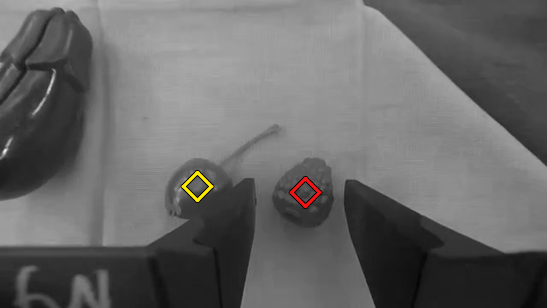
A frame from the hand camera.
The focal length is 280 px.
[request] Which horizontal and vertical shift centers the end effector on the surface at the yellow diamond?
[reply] 3.8 centimetres left, 1.0 centimetres up
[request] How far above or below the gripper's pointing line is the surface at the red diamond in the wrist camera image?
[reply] 0.8 centimetres up
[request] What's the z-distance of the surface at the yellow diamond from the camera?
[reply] about 9.9 centimetres
